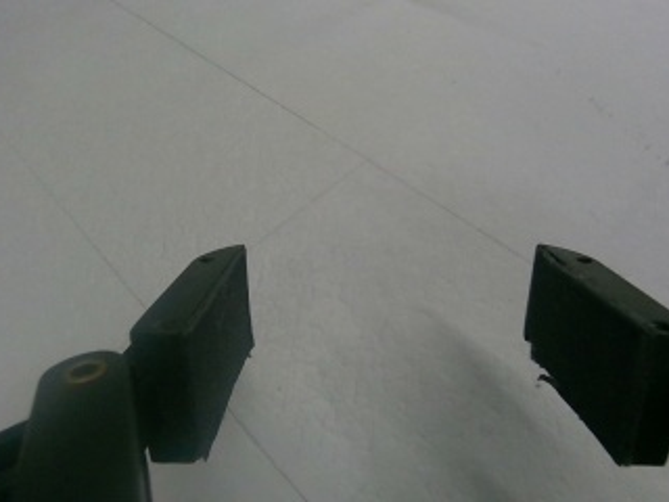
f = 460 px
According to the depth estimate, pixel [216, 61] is 22 cm from the camera.
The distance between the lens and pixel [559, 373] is 9 cm.
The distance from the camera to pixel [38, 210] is 17 cm.
